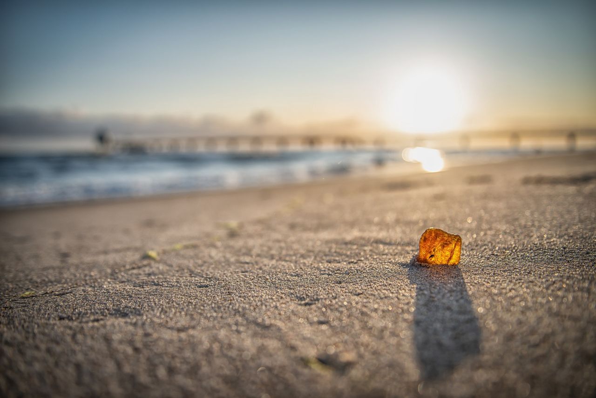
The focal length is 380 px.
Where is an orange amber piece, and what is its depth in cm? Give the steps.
Position in the image: (439, 247)
Opposite edges: (420, 246), (461, 249)
Span in pixels = √((461 − 420)² + (249 − 246)²) = 41 px
True span ≈ 2.0 cm
Depth = focal length × true span / span in pixels = 380 × 2.0 / 41 = 18.5 cm
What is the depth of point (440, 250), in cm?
18.5
